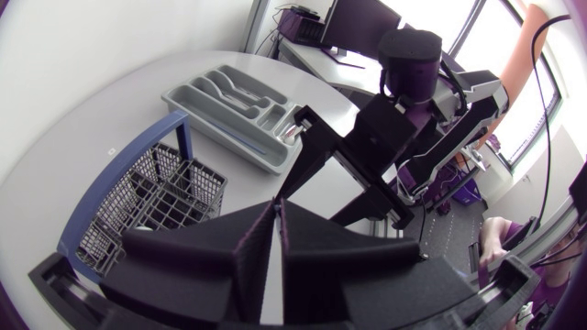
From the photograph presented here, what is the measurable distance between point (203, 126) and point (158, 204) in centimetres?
25.9

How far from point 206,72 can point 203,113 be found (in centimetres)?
14.3

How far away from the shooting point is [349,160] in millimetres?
187

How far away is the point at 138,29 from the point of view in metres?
0.490

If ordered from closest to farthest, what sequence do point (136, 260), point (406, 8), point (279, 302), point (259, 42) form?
1. point (136, 260)
2. point (279, 302)
3. point (259, 42)
4. point (406, 8)

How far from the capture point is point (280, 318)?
0.855 feet

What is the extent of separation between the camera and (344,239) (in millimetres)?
53

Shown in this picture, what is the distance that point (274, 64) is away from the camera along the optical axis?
0.902 metres

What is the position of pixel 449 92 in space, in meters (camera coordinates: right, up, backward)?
(0.173, 0.060, -0.161)

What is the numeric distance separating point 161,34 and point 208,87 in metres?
0.374

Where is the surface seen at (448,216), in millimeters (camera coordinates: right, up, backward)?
(1814, -751, -1698)

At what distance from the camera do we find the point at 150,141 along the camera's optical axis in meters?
0.168

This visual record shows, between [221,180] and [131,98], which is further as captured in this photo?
[131,98]

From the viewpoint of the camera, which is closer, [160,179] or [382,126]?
[382,126]

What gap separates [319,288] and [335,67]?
1.304 m

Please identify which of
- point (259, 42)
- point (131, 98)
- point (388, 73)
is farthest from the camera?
point (259, 42)

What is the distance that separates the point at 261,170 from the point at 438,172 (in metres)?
1.551

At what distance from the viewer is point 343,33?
3.672 feet

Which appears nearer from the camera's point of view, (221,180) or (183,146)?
(183,146)

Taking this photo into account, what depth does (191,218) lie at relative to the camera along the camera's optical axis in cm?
22.6

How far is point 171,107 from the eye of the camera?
46.2cm

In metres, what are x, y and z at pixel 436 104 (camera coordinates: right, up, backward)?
(0.153, 0.046, -0.167)

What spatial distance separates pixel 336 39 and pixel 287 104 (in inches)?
32.18
